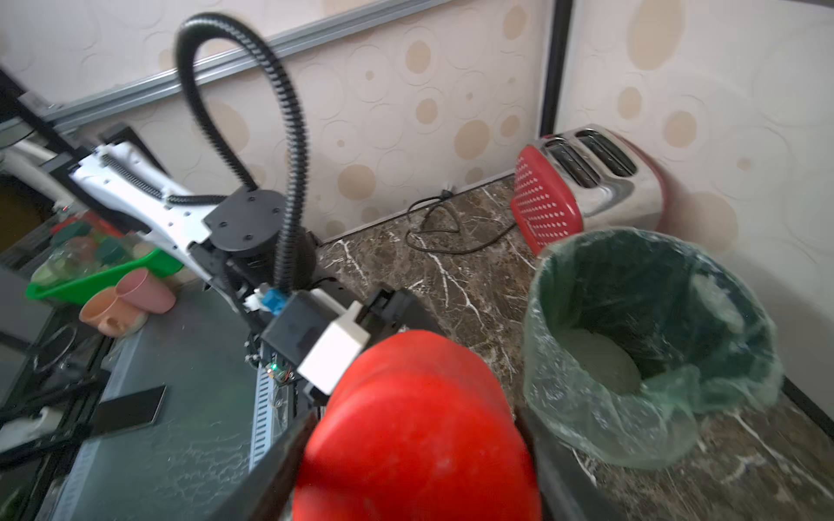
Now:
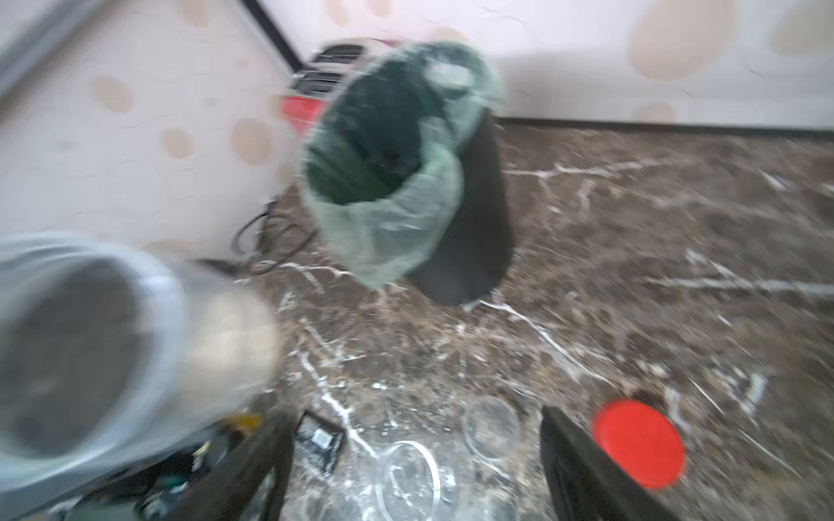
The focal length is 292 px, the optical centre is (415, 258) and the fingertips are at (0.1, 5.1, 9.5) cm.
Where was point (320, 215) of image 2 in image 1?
[538, 336]
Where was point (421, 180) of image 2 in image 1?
[649, 411]
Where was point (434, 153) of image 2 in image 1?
[673, 393]
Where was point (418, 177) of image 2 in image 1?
[646, 403]
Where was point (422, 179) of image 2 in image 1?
[651, 410]
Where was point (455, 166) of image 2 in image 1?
[690, 424]
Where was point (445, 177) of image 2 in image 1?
[673, 429]
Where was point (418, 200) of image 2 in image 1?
[640, 429]
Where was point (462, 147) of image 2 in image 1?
[700, 413]
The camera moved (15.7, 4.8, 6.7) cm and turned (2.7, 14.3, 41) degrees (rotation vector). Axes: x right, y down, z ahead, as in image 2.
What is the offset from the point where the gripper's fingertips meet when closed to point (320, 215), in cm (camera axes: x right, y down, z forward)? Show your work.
Same point in image 1: (538, 336)
Lens distortion: small
Corrected for the turn = (538, 336) rotated by (-2.7, -14.3, -41) degrees = (488, 274)
Shift in x = 488 − 320 = 168 px
Pixels from centre = 488 − 415 = 73 px
Depth = (focal length × move right − pixels from centre × move ahead) ÷ shift = (292 × 15.7 − 73 × 6.7) ÷ 168 = (4584.4 − 489.1) ÷ 168 = 4095.3 ÷ 168 = 24.4 cm
Right of the camera ≈ -7.9 cm
Down from the camera ≈ -3.4 cm
From the fingertips = (right, down, depth) − fingertips = (-7.9, -3.4, 24.4) − (0.1, 5.1, 9.5) = (-8.0, -8.5, 14.9) cm
Is that point where the fingertips would close? no
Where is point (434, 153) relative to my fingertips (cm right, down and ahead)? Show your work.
Same point in image 1: (673, 393)
Lens distortion: small
Corrected for the turn = (673, 393) rotated by (-2.7, -14.3, -41) degrees = (593, 236)
Shift in x = 593 − 434 = 159 px
Pixels from centre = 593 − 415 = 178 px
Depth = (focal length × move right − pixels from centre × move ahead) ÷ shift = (292 × 15.7 − 178 × 6.7) ÷ 159 = (4584.4 − 1192.6) ÷ 159 = 3391.8 ÷ 159 = 21.3 cm
Right of the camera ≈ 1.4 cm
Down from the camera ≈ -7.2 cm
From the fingertips = (right, down, depth) − fingertips = (1.4, -7.2, 21.3) − (0.1, 5.1, 9.5) = (1.3, -12.3, 11.8) cm
Is that point where the fingertips would close? no
